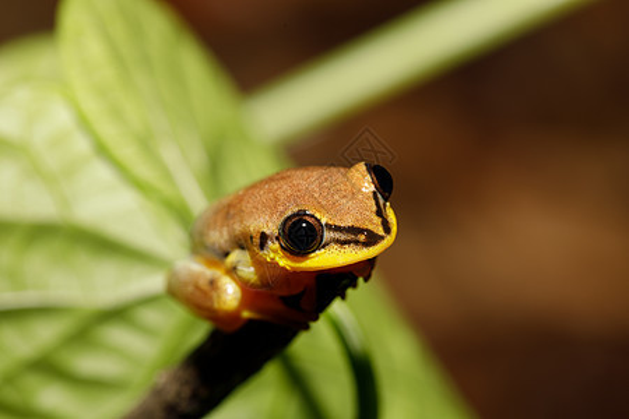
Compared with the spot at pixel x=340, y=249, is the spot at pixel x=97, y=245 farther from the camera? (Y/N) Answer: Y.
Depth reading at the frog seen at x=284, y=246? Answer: 0.104 m.
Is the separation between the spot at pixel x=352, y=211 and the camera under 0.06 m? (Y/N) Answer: N.
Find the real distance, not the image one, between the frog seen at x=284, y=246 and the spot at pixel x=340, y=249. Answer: 0.006 m.
